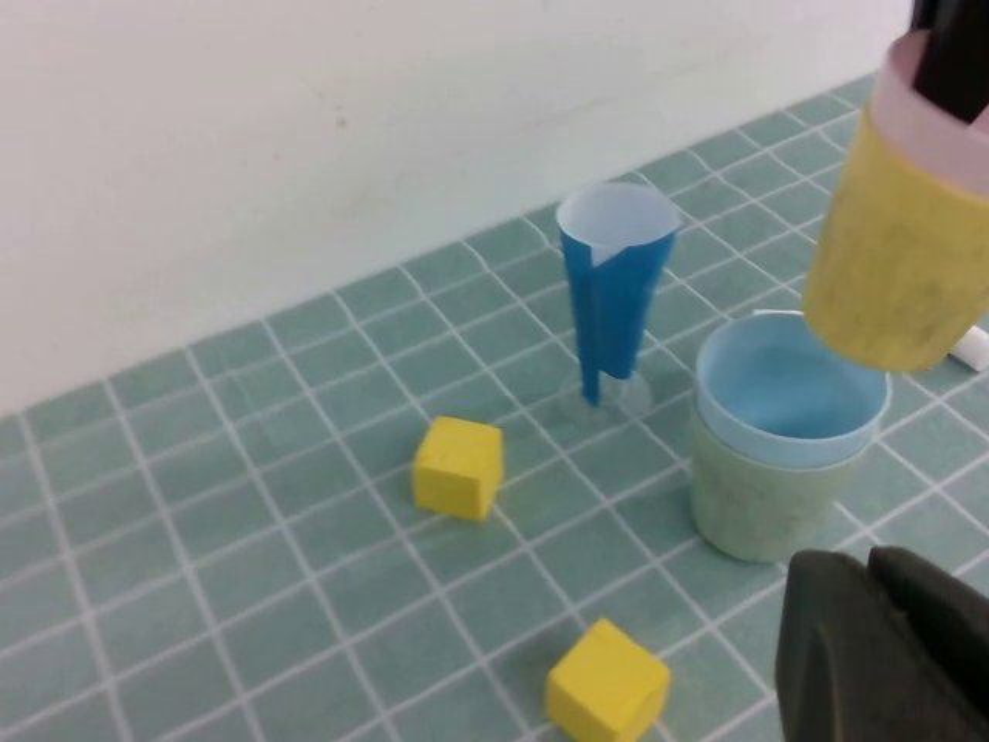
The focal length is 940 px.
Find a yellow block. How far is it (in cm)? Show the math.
Position in the image: (458, 470)
Opposite edges: (447, 514), (470, 422)
Span in the image = √((470 - 447)² + (514 - 422)²) = 95 px
Physical span ≈ 4.9 cm
Depth = focal length × physical span / span in the image = 940 × 4.9 / 95 = 48.5 cm
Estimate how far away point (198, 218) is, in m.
0.554
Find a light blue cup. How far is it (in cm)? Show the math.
Position in the image: (791, 405)
Opposite edges: (706, 342), (862, 448)
Span in the image = √((862 - 706)² + (448 - 342)²) = 189 px
Physical span ≈ 7.9 cm
Depth = focal length × physical span / span in the image = 940 × 7.9 / 189 = 39.3 cm
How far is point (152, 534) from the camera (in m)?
0.490
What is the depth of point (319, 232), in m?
0.606
